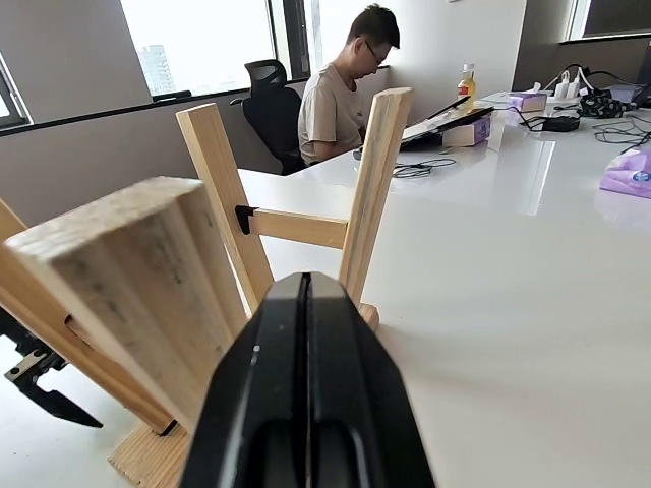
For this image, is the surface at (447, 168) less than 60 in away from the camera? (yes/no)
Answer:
Yes.
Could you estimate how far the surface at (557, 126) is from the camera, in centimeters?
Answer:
83.8
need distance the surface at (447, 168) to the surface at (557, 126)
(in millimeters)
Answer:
415
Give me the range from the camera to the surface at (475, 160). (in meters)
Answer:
0.720
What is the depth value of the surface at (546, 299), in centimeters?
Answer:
31.2
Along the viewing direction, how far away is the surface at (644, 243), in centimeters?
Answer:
35.9
